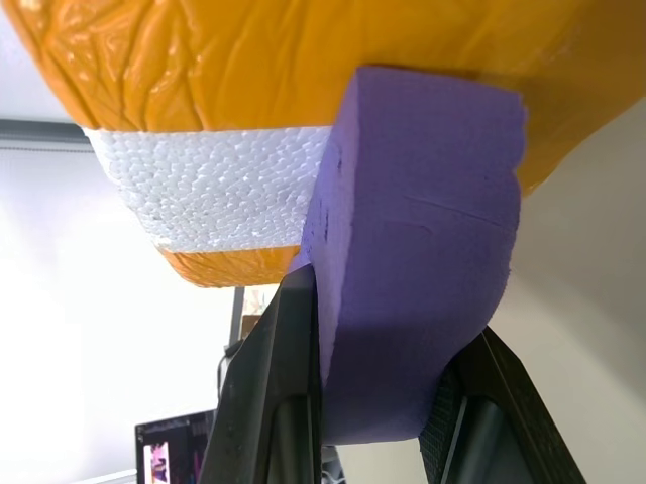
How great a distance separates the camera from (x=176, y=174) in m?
0.081

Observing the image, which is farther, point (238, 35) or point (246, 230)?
point (246, 230)

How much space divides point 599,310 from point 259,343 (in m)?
0.090

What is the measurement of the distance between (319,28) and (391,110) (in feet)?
0.051

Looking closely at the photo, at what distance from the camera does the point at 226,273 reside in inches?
5.08

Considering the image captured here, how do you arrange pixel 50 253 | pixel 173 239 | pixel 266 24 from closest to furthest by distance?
pixel 266 24, pixel 173 239, pixel 50 253

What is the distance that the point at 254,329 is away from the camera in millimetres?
72

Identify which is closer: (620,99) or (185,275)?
(620,99)

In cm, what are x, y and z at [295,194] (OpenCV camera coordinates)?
(-0.6, -1.1, 8.9)

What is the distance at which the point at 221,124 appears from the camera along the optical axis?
6.9 centimetres

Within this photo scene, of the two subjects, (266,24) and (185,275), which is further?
(185,275)

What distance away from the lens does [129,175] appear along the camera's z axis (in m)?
0.079

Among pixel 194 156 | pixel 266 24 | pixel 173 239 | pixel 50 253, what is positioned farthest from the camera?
pixel 50 253

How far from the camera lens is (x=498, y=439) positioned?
0.060 metres

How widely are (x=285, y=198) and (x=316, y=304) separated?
2.7 cm

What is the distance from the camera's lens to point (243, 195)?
8.9cm

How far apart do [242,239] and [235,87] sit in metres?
0.052

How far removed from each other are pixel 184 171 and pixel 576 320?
0.353 feet

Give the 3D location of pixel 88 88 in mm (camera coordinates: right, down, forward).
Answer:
(-37, -24, 62)

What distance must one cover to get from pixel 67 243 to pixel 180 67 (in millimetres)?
842

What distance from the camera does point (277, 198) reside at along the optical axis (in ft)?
0.296

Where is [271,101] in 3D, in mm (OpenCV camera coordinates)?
(-8, -24, 66)

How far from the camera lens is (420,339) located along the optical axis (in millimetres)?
61
